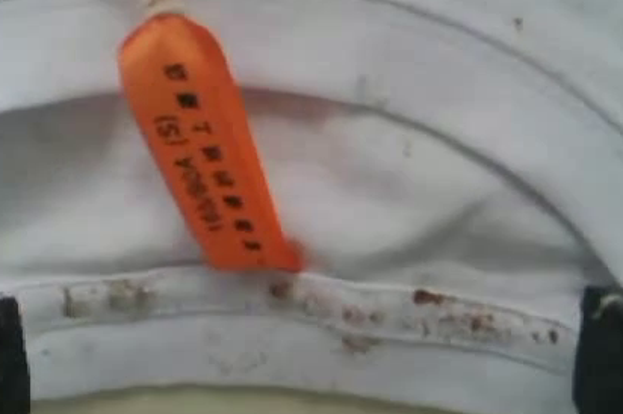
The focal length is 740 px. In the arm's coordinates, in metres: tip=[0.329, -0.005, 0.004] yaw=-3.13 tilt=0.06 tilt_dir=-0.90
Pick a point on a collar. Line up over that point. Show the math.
Collar: at (309, 342)
Where the gripper would land: (303, 279)
Gap right in the picture ≈ 0.001 m
Gap up in the picture ≈ -0.014 m
Picture right, in the arm's axes = (cos(yaw), sin(yaw)) = (cos(-3.13), sin(-3.13)) = (-1.000, -0.012)
Picture up, in the arm's axes = (-sin(yaw), cos(yaw)) = (0.012, -1.000)
Move = gap right × picture right + gap up × picture up = 0.001 × (-1.000, -0.012) + (-0.014) × (0.012, -1.000) = (-0.001, 0.014) m
New position = tip + move = (0.329, -0.005) + (-0.001, 0.014) = (0.328, 0.009) m
Length of the move = √((-0.001)² + 0.014²) = 0.014 m
Lined up before moving (within 0.02 m)? 0.014 < 0.02, so yes
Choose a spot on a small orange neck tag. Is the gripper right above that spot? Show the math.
Small orange neck tag: at (195, 144)
Where the gripper would land: (303, 279)
Gap right in the picture ≈ -0.018 m
Gap up in the picture ≈ 0.031 m
Picture right, in the arm's axes = (cos(yaw), sin(yaw)) = (cos(-3.13), sin(-3.13)) = (-1.000, -0.012)
Picture up, in the arm's axes = (-sin(yaw), cos(yaw)) = (0.012, -1.000)
Move = gap right × picture right + gap up × picture up = -0.018 × (-1.000, -0.012) + 0.031 × (0.012, -1.000) = (0.018, -0.031) m
New position = tip + move = (0.329, -0.005) + (0.018, -0.031) = (0.347, -0.036) m
Length of the move = √(0.018² + (-0.031)²) = 0.036 m
Lined up (within 0.02 m)? 0.036 ≥ 0.02, so no
